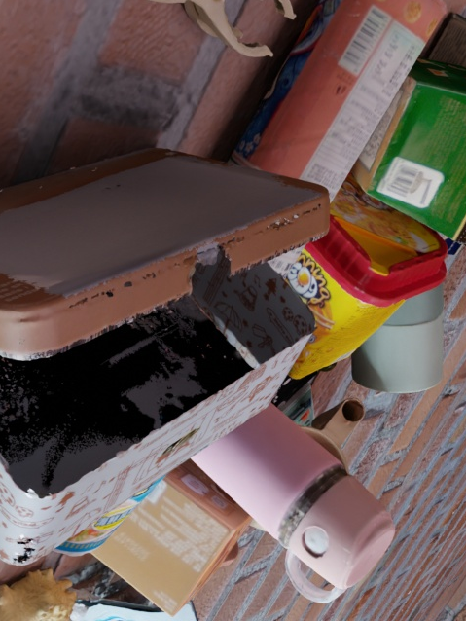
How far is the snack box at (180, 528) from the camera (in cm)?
65.2
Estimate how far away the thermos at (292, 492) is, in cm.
60.7
